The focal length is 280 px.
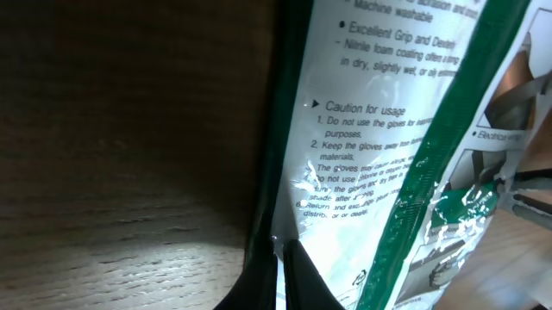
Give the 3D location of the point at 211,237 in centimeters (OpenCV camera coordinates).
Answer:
(-2.1, 2.6, 8.9)

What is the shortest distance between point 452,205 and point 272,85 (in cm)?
10.1

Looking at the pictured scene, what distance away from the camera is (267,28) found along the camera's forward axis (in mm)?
67

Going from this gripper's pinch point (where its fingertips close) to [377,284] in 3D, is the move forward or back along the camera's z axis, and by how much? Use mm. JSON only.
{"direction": "forward", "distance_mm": 29}

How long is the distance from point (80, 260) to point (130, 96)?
0.047 m

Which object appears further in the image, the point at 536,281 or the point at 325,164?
the point at 536,281

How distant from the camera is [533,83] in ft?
0.379

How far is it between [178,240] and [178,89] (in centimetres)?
4.6

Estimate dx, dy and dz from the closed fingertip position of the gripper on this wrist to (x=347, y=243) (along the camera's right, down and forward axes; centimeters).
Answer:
(2.6, -0.2, 0.6)

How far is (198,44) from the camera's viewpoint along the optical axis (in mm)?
62

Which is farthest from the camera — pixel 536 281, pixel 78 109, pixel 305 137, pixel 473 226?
pixel 536 281

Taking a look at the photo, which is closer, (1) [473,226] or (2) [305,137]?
(2) [305,137]

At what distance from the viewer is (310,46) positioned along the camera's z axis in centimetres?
6.9

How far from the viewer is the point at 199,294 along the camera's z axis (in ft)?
0.325

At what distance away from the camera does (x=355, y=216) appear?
0.315 feet

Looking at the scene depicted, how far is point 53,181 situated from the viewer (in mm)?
62

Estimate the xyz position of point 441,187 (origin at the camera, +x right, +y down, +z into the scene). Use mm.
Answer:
(67, 13, 114)

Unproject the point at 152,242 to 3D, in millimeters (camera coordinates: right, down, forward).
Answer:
(-36, 25, 80)

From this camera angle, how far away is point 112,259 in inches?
3.04

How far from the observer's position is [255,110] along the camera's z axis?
0.248 ft

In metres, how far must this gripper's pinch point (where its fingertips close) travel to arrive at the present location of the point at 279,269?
0.005

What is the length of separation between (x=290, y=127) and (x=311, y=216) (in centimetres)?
3.1

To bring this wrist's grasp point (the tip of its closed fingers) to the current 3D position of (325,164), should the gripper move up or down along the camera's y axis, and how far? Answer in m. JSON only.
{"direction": "up", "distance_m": 0.031}

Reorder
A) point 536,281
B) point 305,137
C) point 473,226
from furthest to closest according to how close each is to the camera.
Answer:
point 536,281, point 473,226, point 305,137

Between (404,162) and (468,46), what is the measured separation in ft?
0.143

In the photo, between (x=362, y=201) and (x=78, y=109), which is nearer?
(x=78, y=109)

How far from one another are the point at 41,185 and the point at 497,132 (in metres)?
0.154
